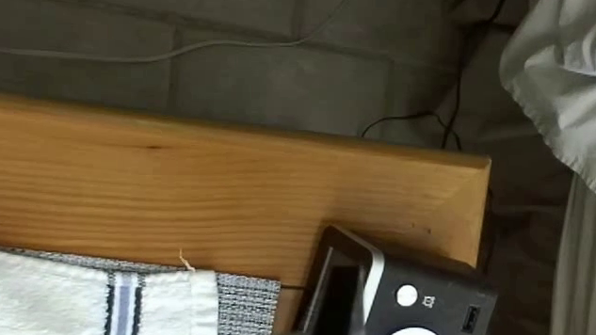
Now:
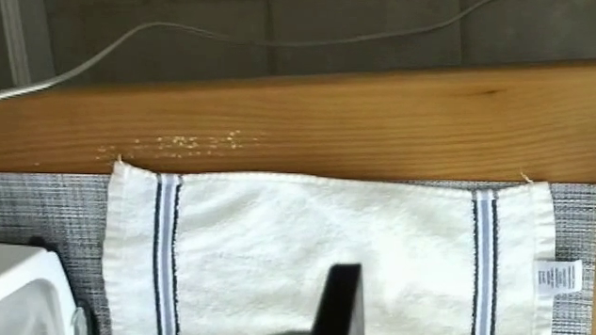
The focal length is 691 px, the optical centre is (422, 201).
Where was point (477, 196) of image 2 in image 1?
[116, 280]
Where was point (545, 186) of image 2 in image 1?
[210, 277]
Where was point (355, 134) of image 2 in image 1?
out of view
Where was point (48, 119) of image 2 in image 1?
out of view
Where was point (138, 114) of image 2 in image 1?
out of view
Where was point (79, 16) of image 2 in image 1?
out of view
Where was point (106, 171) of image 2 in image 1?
out of view
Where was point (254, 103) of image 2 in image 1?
out of view
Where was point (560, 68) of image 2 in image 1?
[249, 132]
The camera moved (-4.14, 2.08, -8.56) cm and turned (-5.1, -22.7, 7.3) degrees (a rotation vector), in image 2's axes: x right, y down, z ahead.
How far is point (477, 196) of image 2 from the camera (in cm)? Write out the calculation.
In image 1: (116, 280)
Lens distortion: small
Without the rotation = (116, 280) rotated by (5.1, 22.7, -7.3) degrees = (416, 232)
Disparity in x = 416 - 477 = -61 px
Pixels from centre = 416 - 422 = -6 px
Depth = (focal length * move right - pixels from centre * move ahead) / disparity = (691 * (-4.14) - (-6) * (-8.56)) / (-61) = (-2860.74 - 51.36) / (-61) = -2912.1 / (-61) = 47.7 cm
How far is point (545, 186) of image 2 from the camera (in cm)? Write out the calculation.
In image 1: (210, 277)
Lens distortion: small
Without the rotation = (210, 277) rotated by (5.1, 22.7, -7.3) degrees = (497, 221)
Disparity in x = 497 - 545 = -48 px
Pixels from centre = 497 - 422 = 75 px
Depth = (focal length * move right - pixels from centre * move ahead) / disparity = (691 * (-4.14) - 75 * (-8.56)) / (-48) = (-2860.74 - (-642)) / (-48) = -2218.74 / (-48) = 46.2 cm
